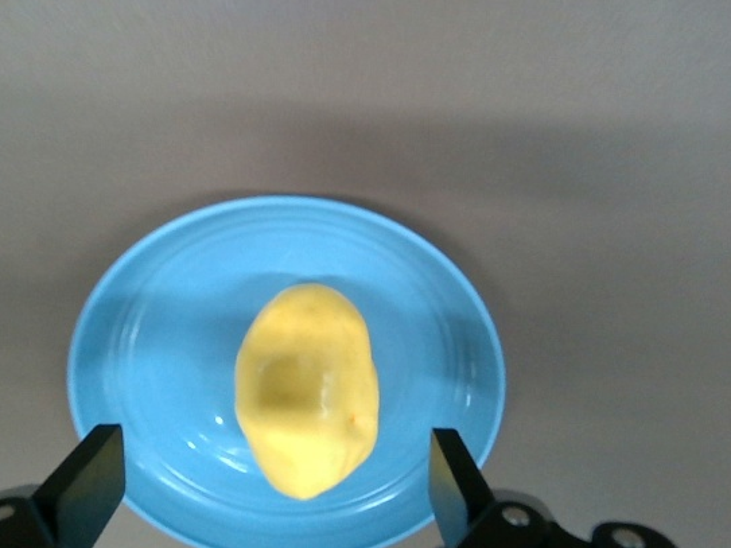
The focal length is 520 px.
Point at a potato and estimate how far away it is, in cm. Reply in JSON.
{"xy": [306, 385], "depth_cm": 19.9}
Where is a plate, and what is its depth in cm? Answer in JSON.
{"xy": [136, 356], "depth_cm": 24.7}
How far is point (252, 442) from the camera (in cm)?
20.7
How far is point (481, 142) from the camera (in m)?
0.22
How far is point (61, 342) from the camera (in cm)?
25.6
